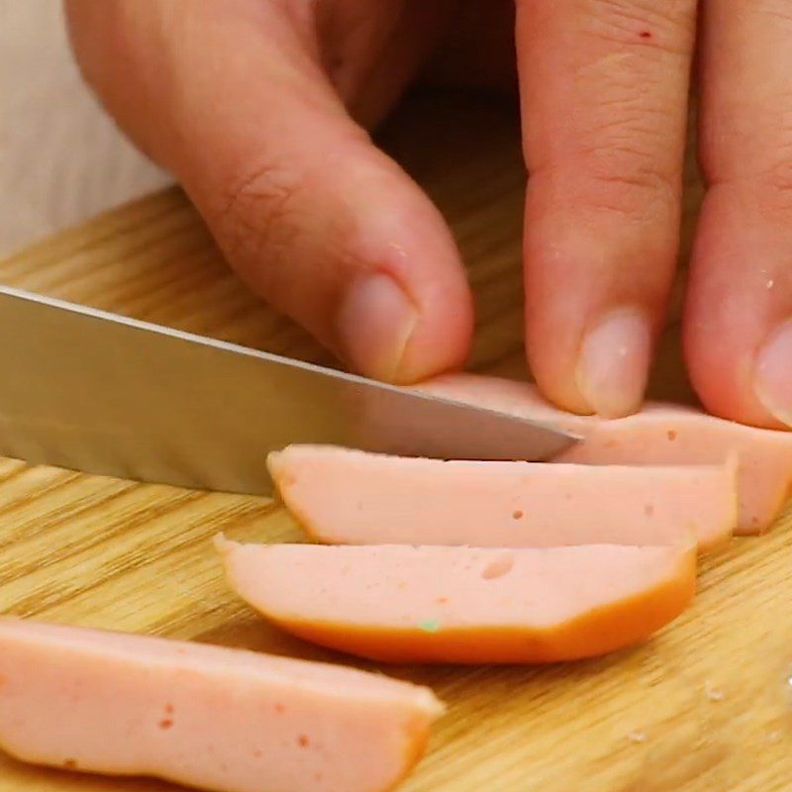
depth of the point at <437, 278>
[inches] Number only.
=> 9.3
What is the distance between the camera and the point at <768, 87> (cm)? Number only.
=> 23.8
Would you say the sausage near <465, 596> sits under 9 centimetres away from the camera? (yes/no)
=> no
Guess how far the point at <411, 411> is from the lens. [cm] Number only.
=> 23.0
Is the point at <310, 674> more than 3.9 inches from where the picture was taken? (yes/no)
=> yes
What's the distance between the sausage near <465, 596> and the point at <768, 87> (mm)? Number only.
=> 77
